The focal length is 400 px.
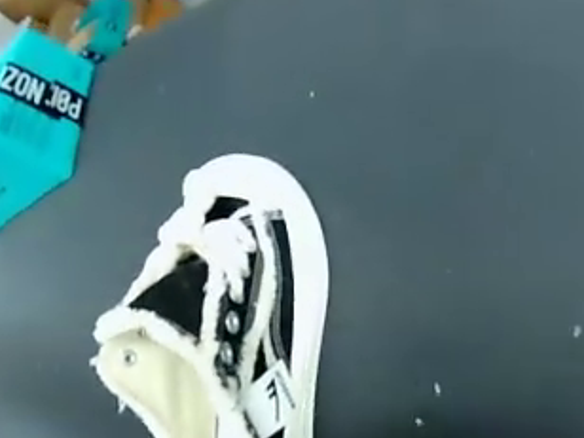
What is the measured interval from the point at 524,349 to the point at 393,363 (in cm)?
8.4

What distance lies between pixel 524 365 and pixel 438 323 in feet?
0.197

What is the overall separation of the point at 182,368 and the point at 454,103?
0.272m

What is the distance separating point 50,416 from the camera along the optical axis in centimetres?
35.4

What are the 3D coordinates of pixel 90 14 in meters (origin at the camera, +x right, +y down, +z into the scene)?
(-0.885, -1.072, 1.579)

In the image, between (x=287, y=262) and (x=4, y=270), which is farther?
(x=4, y=270)

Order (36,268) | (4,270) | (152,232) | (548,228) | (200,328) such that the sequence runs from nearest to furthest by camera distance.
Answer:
(200,328) → (548,228) → (152,232) → (36,268) → (4,270)

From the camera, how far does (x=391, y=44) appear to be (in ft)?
1.044

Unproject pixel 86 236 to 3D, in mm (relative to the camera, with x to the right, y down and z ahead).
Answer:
(-232, 10, 413)

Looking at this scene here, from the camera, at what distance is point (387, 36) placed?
323 millimetres

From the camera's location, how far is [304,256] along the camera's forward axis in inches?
9.92

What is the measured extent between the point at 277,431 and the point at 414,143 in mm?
214

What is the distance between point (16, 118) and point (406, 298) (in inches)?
18.71

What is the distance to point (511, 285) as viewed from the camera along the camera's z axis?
0.706 feet

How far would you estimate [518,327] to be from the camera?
204 millimetres

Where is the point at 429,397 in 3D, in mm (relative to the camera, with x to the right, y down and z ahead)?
(86, 100, 211)

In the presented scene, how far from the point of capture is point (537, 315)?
7.93 inches

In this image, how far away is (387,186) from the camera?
0.897 feet

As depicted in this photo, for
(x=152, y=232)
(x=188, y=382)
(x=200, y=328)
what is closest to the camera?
(x=200, y=328)

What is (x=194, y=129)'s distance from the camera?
38.4cm

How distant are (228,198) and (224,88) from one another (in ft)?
0.581

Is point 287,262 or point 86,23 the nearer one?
point 287,262

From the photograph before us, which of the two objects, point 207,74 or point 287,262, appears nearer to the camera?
point 287,262
